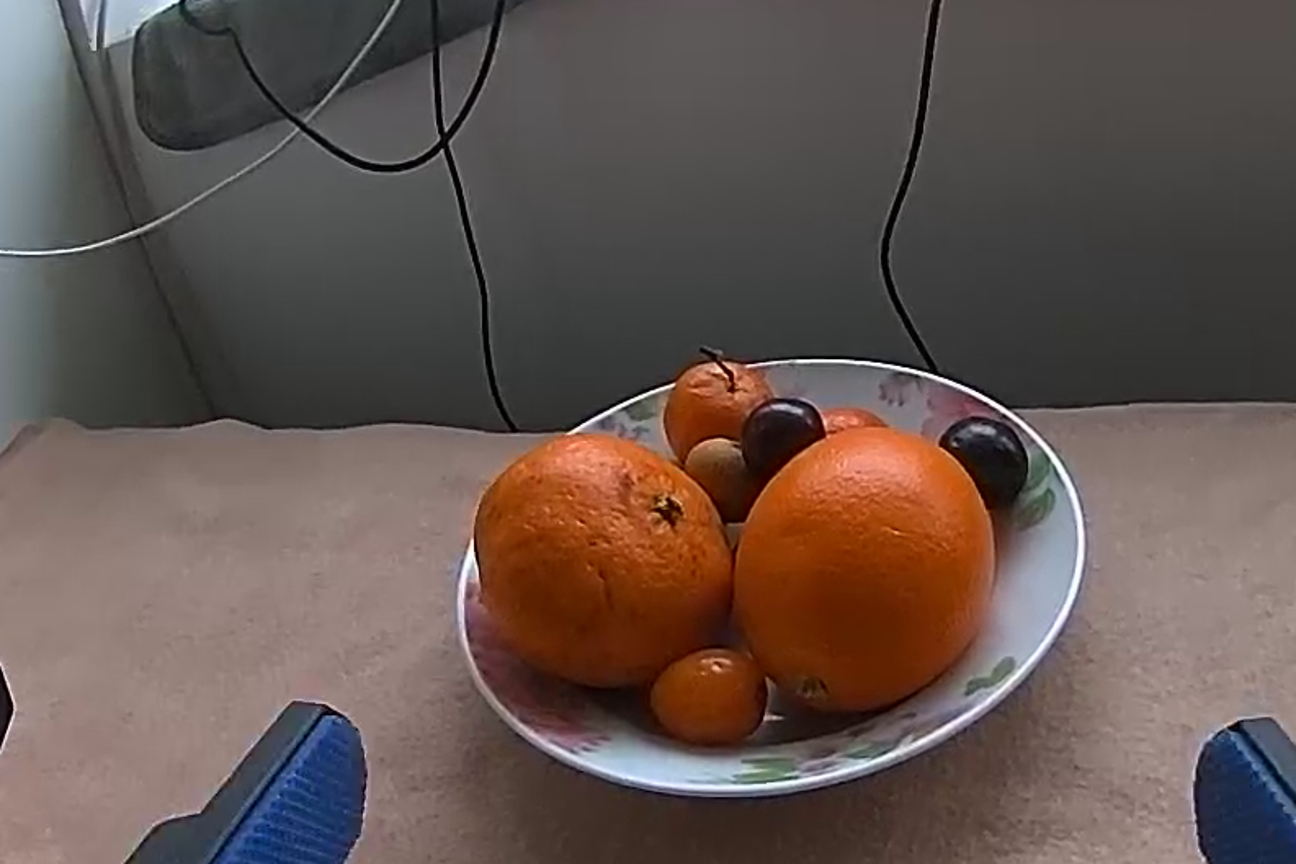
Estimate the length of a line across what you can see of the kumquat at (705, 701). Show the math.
Actual size ≈ 2.9 cm
Endpoints: (653, 719), (765, 682)
Size in pixels = √((765 − 653)² + (719 − 682)²) = 118 px
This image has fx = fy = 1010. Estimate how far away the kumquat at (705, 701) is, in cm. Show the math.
Depth = focal length × actual size ÷ size in pixels = 1010 × 2.9 ÷ 118 = 24.8 cm
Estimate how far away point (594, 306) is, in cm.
52.9
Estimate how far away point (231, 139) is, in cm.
51.2
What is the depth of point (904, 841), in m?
0.229
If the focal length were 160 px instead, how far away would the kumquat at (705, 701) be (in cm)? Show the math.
Depth = focal length × actual size ÷ size in pixels = 160 × 2.9 ÷ 118 = 3.9 cm
